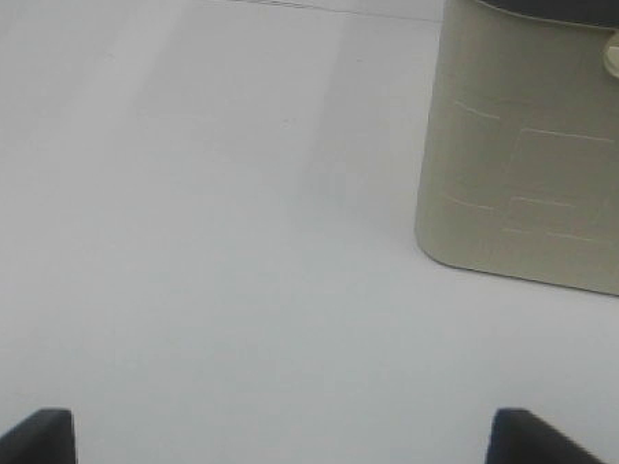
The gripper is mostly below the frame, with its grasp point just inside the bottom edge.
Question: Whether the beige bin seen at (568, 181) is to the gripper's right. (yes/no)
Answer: yes

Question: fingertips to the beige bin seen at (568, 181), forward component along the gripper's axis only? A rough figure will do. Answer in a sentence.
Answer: Along where the gripper points, the separation between its tips and the beige bin seen at (568, 181) is 11 in.

